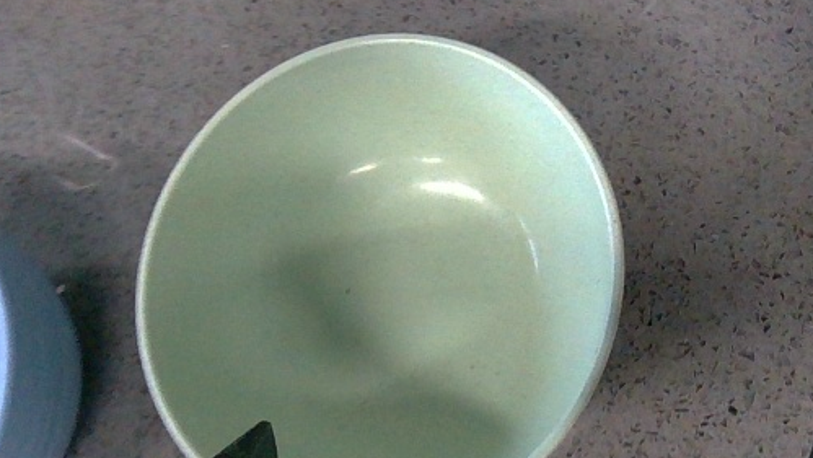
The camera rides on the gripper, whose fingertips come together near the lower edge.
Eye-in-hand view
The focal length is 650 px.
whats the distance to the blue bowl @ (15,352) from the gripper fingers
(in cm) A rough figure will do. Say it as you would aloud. Seventeen centimetres.
